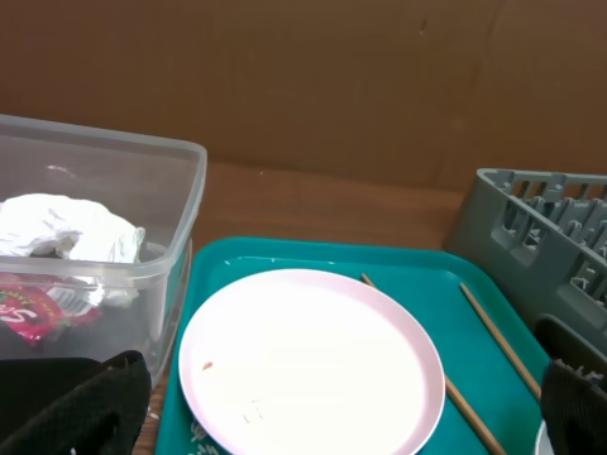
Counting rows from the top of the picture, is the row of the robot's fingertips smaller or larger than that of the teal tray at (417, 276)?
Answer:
The row number is larger for the robot's fingertips.
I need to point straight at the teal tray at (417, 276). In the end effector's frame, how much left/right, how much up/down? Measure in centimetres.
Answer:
The alignment correction needed for the teal tray at (417, 276) in the gripper's frame is 7.5 cm right and 16.7 cm down.
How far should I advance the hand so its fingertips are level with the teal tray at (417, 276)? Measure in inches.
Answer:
Close to 11.9 in.
